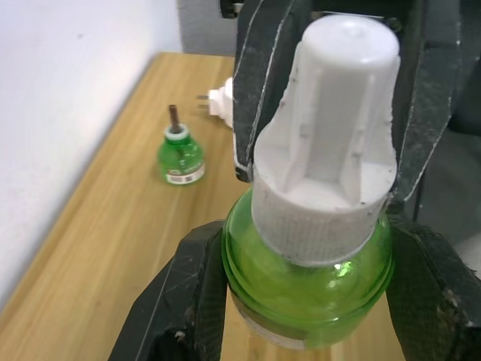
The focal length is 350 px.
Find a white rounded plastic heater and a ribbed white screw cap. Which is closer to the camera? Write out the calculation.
White rounded plastic heater: pixel (222, 99), depth ≈ 40.4 cm
Ribbed white screw cap: pixel (321, 248), depth ≈ 6.5 cm
Comparison: 6.5 < 40.4
Answer: ribbed white screw cap
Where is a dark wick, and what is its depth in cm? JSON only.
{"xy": [174, 116], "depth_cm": 30.8}
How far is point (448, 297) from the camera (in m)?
0.061
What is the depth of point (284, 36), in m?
0.084
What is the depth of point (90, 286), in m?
0.267
